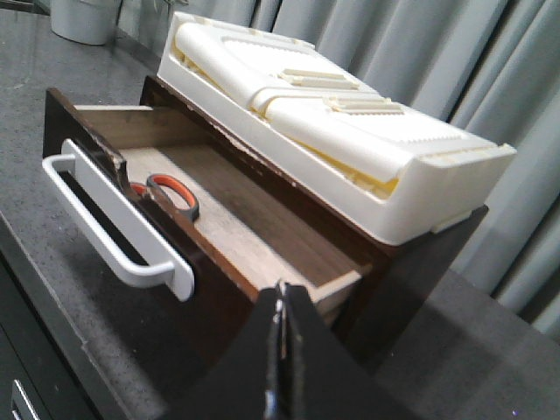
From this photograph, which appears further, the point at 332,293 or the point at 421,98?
the point at 421,98

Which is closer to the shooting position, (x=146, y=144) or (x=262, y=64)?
(x=262, y=64)

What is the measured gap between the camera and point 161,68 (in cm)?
47.8

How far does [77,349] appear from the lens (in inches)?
16.31

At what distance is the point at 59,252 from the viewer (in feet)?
1.614

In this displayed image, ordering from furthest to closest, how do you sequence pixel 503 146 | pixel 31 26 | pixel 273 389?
pixel 31 26, pixel 503 146, pixel 273 389

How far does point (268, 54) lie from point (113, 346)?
13.75 inches

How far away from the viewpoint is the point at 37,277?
18.22 inches

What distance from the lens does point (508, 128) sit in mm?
729

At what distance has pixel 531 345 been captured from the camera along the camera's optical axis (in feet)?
2.173

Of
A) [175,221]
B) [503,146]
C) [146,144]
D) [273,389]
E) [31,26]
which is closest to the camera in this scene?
[273,389]

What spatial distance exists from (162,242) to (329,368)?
0.789ft

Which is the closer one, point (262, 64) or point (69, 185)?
point (69, 185)

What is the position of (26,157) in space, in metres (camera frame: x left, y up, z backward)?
(0.366, 0.062, -0.618)

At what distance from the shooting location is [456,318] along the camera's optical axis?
2.150 ft

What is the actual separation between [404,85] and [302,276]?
57.1 centimetres

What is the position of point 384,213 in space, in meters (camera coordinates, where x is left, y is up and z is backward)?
(-0.075, -0.010, -0.319)

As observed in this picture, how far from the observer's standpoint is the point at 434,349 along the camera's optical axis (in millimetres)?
571

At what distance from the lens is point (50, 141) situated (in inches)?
16.73

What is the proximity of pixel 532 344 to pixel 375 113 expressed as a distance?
48.1 centimetres

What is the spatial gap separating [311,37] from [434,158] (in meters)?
0.742

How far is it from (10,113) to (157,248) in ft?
1.844

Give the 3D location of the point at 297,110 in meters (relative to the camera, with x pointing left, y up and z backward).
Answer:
(-0.012, 0.077, -0.366)
